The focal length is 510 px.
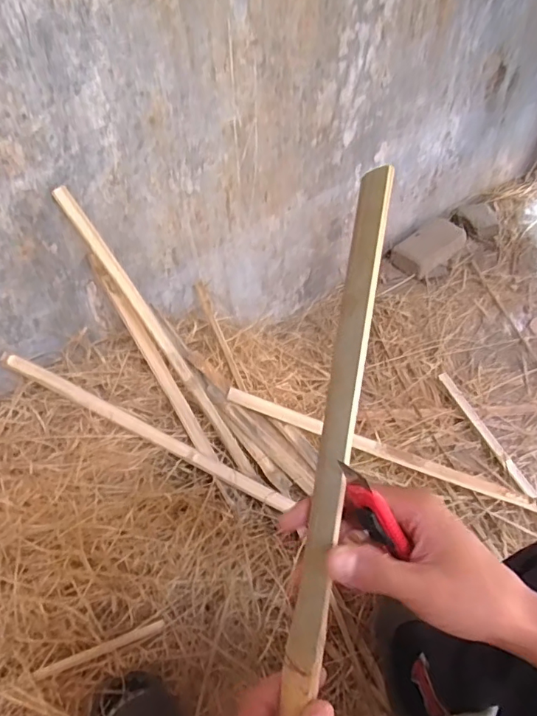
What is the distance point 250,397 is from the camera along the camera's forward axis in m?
0.932

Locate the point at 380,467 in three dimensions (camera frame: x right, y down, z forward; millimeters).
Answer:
(228, 226, 1020)

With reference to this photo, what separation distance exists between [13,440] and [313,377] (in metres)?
0.593

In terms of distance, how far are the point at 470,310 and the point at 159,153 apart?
0.865 meters

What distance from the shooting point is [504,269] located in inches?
55.89

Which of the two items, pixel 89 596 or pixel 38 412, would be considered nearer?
pixel 89 596

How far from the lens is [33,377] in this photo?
866 millimetres

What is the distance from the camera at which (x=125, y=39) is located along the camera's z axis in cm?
73.0

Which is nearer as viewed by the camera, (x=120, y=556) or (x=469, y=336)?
(x=120, y=556)

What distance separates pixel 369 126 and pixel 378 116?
0.028m

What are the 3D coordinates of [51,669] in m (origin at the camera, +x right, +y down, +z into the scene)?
(-0.339, 0.488, 0.753)

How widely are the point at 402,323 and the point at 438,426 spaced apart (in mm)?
317

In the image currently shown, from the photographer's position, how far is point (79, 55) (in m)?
0.706

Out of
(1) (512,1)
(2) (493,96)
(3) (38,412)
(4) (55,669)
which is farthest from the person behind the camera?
(2) (493,96)

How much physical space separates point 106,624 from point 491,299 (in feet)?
3.827

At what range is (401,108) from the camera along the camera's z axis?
3.812 feet

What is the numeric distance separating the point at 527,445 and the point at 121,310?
869 millimetres

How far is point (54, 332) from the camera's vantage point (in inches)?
36.26

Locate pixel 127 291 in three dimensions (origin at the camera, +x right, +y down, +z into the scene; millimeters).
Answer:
(-223, -101, 820)

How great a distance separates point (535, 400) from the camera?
1.156 meters

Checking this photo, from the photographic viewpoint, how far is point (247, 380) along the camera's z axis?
39.00 inches

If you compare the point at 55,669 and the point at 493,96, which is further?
the point at 493,96

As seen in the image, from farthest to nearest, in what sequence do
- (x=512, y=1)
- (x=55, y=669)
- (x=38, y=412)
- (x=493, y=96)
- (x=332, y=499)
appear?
1. (x=493, y=96)
2. (x=512, y=1)
3. (x=38, y=412)
4. (x=55, y=669)
5. (x=332, y=499)
